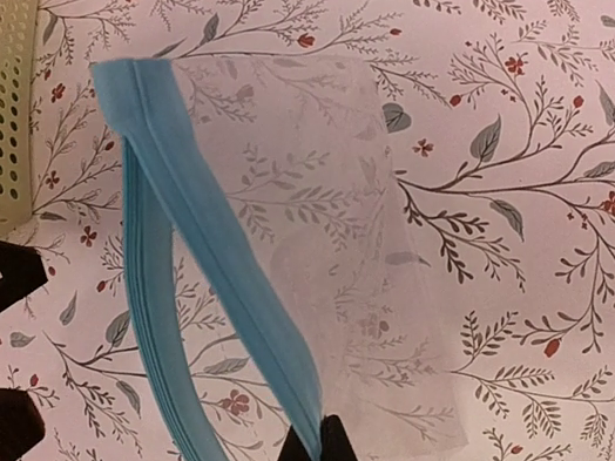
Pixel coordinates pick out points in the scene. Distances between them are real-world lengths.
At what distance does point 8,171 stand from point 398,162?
0.270 m

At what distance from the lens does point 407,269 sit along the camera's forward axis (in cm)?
20.7

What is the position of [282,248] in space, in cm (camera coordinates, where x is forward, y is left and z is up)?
(22.1, 1.4, -1.0)

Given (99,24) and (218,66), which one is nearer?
(218,66)

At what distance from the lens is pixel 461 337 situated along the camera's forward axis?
19.6 centimetres

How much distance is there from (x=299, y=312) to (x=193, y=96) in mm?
155

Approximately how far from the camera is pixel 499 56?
218mm

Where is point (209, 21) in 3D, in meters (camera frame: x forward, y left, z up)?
(0.259, 0.072, 0.152)

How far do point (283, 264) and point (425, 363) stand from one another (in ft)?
0.306

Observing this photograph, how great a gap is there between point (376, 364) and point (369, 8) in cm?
22.2

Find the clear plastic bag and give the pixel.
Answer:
(322, 216)

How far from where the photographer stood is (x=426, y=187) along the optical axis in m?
0.212

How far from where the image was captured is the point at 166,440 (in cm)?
21.1

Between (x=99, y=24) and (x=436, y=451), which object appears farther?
(x=99, y=24)

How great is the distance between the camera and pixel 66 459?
0.220 metres

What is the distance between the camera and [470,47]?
0.222 meters

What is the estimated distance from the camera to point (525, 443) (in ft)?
0.583

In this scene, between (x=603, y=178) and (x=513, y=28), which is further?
(x=513, y=28)
